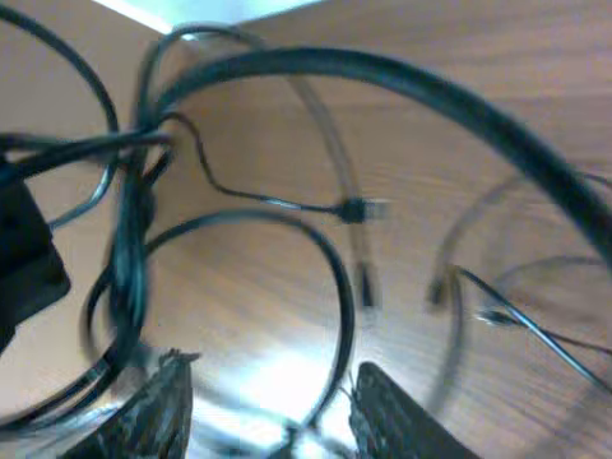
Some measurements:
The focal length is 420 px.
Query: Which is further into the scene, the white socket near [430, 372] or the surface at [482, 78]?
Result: White socket not visible
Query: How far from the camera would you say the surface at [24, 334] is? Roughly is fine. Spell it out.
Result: Seven hundred seventy-seven millimetres
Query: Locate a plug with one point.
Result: [364, 208]
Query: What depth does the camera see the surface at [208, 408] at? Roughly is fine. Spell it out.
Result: Six hundred fifty millimetres
